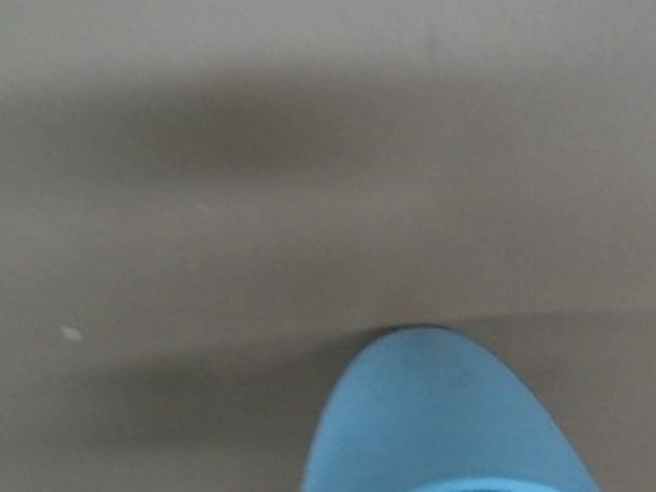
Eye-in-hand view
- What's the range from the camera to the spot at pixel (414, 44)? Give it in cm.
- 23.4 centimetres
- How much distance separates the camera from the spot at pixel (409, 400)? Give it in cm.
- 20.8 centimetres
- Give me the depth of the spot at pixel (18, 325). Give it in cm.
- 26.3 centimetres
